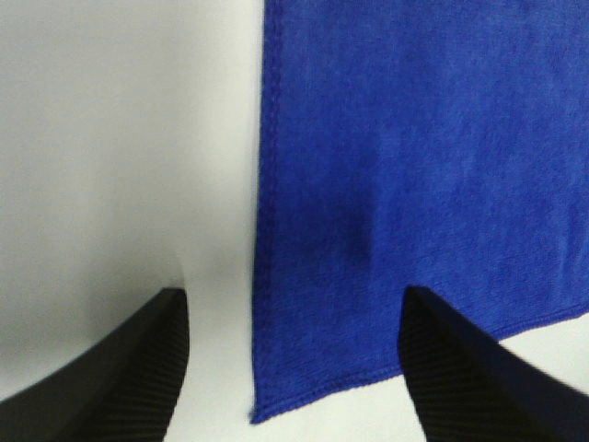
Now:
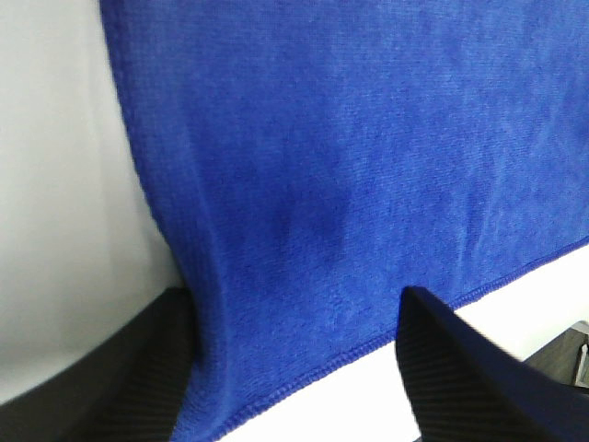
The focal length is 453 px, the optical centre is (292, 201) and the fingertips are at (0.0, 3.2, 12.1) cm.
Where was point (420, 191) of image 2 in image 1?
[522, 195]
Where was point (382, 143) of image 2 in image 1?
[488, 144]
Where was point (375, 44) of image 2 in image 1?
[485, 52]
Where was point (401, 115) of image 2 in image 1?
[506, 119]
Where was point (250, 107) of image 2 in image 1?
[376, 102]
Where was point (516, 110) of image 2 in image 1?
out of view
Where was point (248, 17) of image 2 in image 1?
[381, 25]
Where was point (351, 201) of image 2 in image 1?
[457, 196]
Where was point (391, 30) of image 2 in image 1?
[499, 41]
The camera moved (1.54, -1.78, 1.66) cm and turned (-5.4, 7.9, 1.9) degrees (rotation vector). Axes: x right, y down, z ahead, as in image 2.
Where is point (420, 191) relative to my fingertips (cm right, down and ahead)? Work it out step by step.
Same point in image 1: (522, 195)
Lens distortion: small
Without the rotation = (522, 195) rotated by (5.4, -7.9, -1.9) degrees = (448, 147)
Parallax in y = 147 - 191 = -44 px
Pixels from centre = 147 - 201 = -54 px
Depth = (focal length * move down - pixels from centre * move ahead) / parallax = (453 * (-1.78) - (-54) * 1.66) / (-44) = (-806.34 - (-89.64)) / (-44) = -716.7 / (-44) = 16.3 cm
Right of the camera = (x - centre x) * depth / focal length = (420 - 292) * 16.3 / 453 = 4.6 cm
Down from the camera = (y - centre y) * depth / focal length = (191 - 201) * 16.3 / 453 = -0.4 cm
Offset = (right, down, depth) - fingertips = (4.6, -0.4, 16.3) - (0.0, 3.2, 12.1) = (4.6, -3.6, 4.2) cm
Is that point where the fingertips would close? no
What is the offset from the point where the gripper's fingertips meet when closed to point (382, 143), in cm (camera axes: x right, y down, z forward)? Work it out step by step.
Same point in image 1: (488, 144)
Lens distortion: small
Without the rotation = (488, 144) rotated by (5.4, -7.9, -1.9) degrees = (418, 98)
Parallax in y = 98 - 143 = -45 px
Pixels from centre = 98 - 201 = -103 px
Depth = (focal length * move down - pixels from centre * move ahead) / parallax = (453 * (-1.78) - (-103) * 1.66) / (-45) = (-806.34 - (-170.98)) / (-45) = -635.36 / (-45) = 14.1 cm
Right of the camera = (x - centre x) * depth / focal length = (382 - 292) * 14.1 / 453 = 2.8 cm
Down from the camera = (y - centre y) * depth / focal length = (143 - 201) * 14.1 / 453 = -1.8 cm
Offset = (right, down, depth) - fingertips = (2.8, -1.8, 14.1) - (0.0, 3.2, 12.1) = (2.8, -5.0, 2.0) cm
Is that point where the fingertips would close? no
